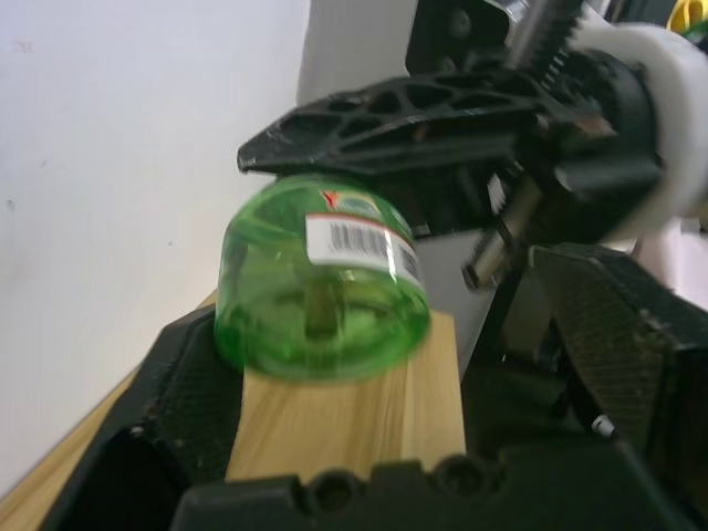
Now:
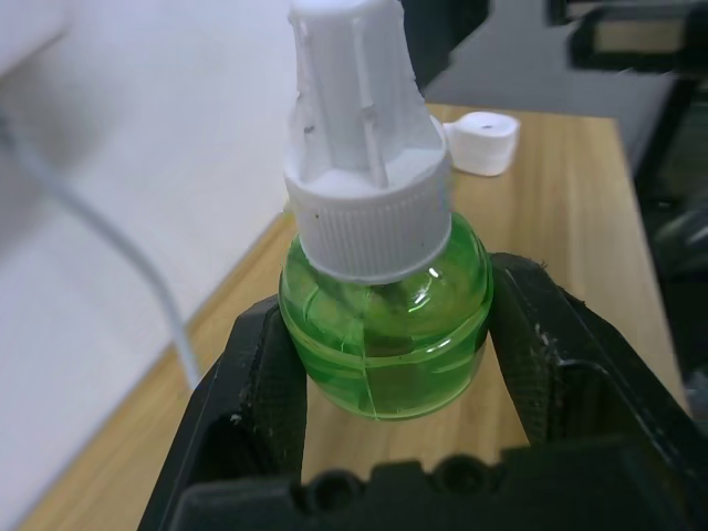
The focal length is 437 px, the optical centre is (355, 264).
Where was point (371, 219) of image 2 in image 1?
moved
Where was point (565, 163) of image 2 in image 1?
hidden
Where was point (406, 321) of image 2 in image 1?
moved
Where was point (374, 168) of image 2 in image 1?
moved
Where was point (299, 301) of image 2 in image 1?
moved
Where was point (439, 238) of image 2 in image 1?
moved
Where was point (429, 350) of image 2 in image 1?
moved
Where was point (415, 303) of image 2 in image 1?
moved
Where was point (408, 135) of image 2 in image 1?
moved
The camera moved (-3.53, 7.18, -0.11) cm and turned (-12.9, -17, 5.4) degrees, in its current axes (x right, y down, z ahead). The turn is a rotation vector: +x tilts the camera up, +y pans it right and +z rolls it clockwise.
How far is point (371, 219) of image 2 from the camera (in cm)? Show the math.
In image 1: it moved, so can't triangulate
Depth by eye: about 6.3 cm
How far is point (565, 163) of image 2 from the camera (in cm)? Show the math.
In image 1: hidden, so can't triangulate
Depth by eye: about 45.7 cm
